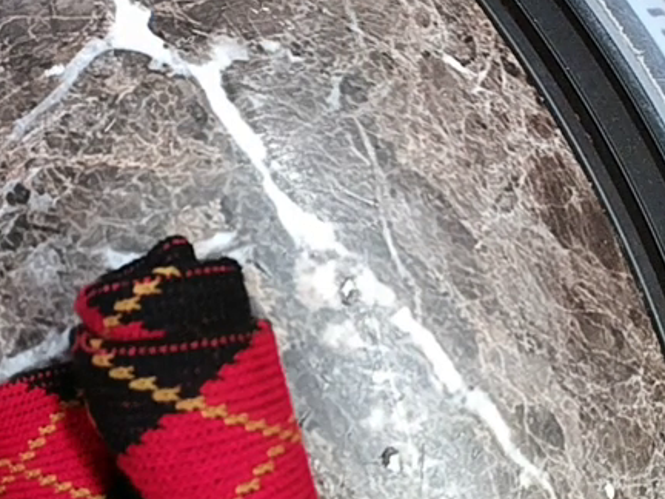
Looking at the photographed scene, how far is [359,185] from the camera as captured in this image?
0.431ft

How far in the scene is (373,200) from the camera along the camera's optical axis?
0.13 meters

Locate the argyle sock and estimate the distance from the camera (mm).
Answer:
(205,447), 69 mm

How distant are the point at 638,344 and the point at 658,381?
15mm

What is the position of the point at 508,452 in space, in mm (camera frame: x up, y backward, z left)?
(-50, -122, -46)

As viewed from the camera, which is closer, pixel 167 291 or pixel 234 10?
pixel 167 291

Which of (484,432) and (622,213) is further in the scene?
(622,213)

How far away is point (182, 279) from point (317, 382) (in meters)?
0.05

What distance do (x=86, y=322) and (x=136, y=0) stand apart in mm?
102

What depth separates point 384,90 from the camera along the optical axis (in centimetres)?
14.3

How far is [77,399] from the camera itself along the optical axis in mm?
88

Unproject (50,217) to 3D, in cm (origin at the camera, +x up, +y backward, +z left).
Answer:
(0.8, -10.8, 6.4)

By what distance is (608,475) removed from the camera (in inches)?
5.08

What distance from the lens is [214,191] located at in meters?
0.12

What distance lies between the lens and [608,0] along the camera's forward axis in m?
0.19

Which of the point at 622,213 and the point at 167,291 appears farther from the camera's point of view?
the point at 622,213

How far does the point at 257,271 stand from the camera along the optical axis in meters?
0.12

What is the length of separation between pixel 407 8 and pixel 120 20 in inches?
3.40
